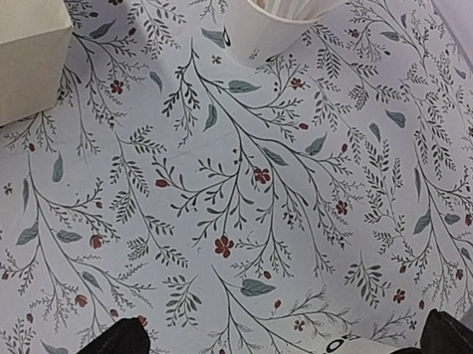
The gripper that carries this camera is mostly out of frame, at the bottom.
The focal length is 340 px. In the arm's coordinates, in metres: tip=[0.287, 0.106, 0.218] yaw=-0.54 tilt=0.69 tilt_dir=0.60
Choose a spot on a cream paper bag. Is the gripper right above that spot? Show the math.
Cream paper bag: pixel (14, 21)
Where the gripper would land: (204, 265)
Gap right in the picture: about -0.152 m
Gap up in the picture: about 0.163 m
Picture right, in the arm's axes = (cos(yaw), sin(yaw)) = (cos(-0.54), sin(-0.54)) = (0.858, -0.514)
Picture up, in the arm's axes = (-sin(yaw), cos(yaw)) = (0.514, 0.858)
Move = gap right * picture right + gap up * picture up = -0.152 * (0.858, -0.514) + 0.163 * (0.514, 0.858) = (-0.047, 0.218) m
Goal = tip + move = (0.287, 0.106) + (-0.047, 0.218) = (0.240, 0.324) m
Length of the move = sqrt((-0.047)^2 + 0.218^2) = 0.223 m
Lined up (within 0.02 m)? 0.223 >= 0.02, so no
